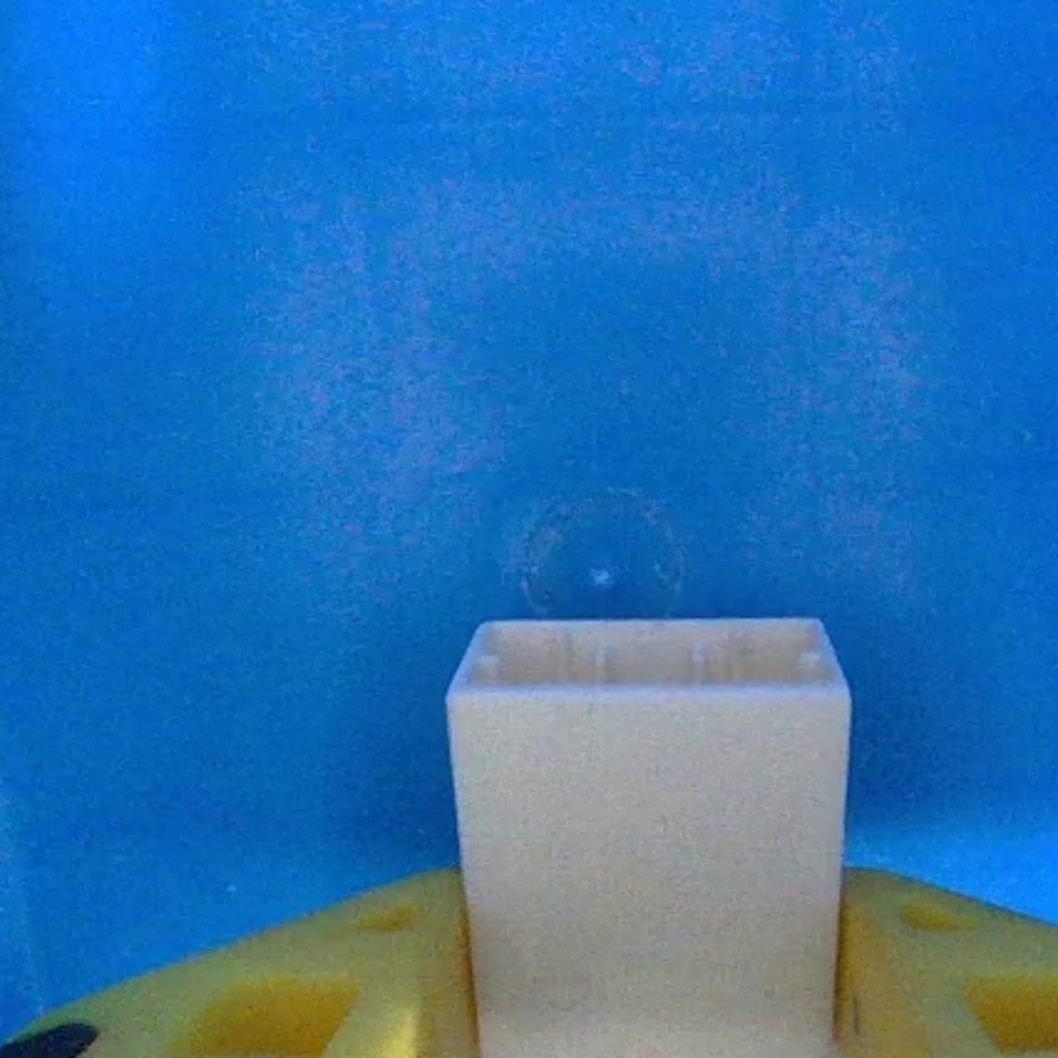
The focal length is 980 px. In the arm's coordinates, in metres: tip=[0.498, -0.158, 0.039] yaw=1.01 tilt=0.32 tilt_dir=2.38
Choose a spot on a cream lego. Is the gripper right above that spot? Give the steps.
Cream lego: pixel (649, 848)
Where the gripper would land: (654, 921)
Error right in the picture ≈ -0.002 m
Error up in the picture ≈ 0.012 m
Picture right, in the arm's axes = (cos(yaw), sin(yaw)) = (cos(1.01), sin(1.01)) = (0.532, 0.847)
Picture up, in the arm's axes = (-sin(yaw), cos(yaw)) = (-0.847, 0.532)
Move = error right × picture right + error up × picture up = -0.002 × (0.532, 0.847) + 0.012 × (-0.847, 0.532) = (-0.011, 0.005) m
Goal = tip + move = (0.498, -0.158) + (-0.011, 0.005) = (0.487, -0.153) m
Length of the move = √((-0.011)² + 0.005²) = 0.012 m
Lined up (within 0.02 m)? 0.012 < 0.02, so yes
